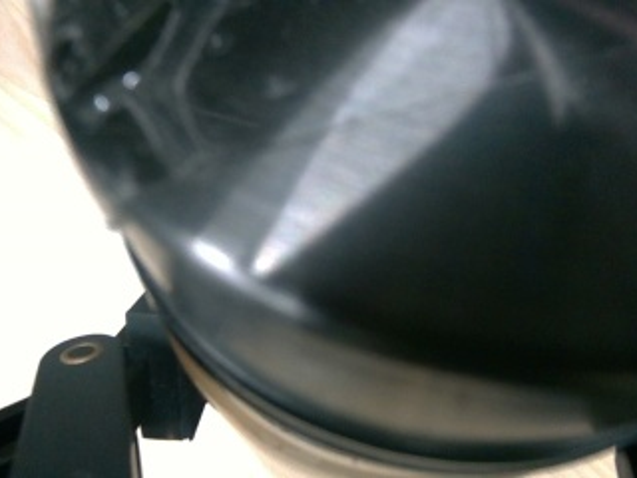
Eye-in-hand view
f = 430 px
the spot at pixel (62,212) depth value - 37.4 centimetres
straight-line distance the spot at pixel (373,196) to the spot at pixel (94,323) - 27.3 centimetres
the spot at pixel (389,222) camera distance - 21.7 centimetres
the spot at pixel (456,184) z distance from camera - 22.6 centimetres
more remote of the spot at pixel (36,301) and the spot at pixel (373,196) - The spot at pixel (36,301)
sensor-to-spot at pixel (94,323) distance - 36.3 centimetres
